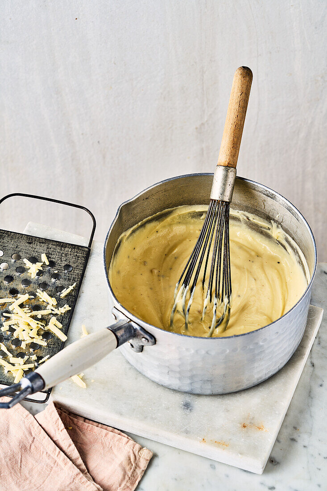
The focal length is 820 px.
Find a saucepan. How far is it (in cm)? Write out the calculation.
Pixel: (214, 352)
Opposite edges: (211, 173), (216, 393)
Size in the image = √((216 − 211)² + (393 − 173)²) = 220 px
True size ≈ 19.1 cm
Depth = focal length × true size / size in the image = 820 × 19.1 / 220 = 71.2 cm
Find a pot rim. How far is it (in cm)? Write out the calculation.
Pixel: (201, 337)
Opposite edges: (106, 275), (315, 243)
Size in the image = √((315 − 106)² + (275 − 243)²) = 211 px
True size ≈ 17.2 cm
Depth = focal length × true size / size in the image = 820 × 17.2 / 211 = 66.8 cm
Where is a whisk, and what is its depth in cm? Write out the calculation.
Pixel: (217, 221)
Opposite edges: (209, 335), (243, 66)
Size in the image = √((243 − 209)² + (335 − 66)²) = 271 px
True size ≈ 25.0 cm
Depth = focal length × true size / size in the image = 820 × 25.0 / 271 = 75.6 cm
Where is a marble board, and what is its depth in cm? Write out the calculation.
Pixel: (167, 407)
Opposite edges: (25, 230), (275, 437)
Size in the image = √((275 − 25)² + (437 − 230)²) = 325 px
True size ≈ 28.8 cm
Depth = focal length × true size / size in the image = 820 × 28.8 / 325 = 72.7 cm
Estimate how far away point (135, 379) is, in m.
0.75
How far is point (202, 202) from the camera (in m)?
0.85
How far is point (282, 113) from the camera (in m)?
0.98
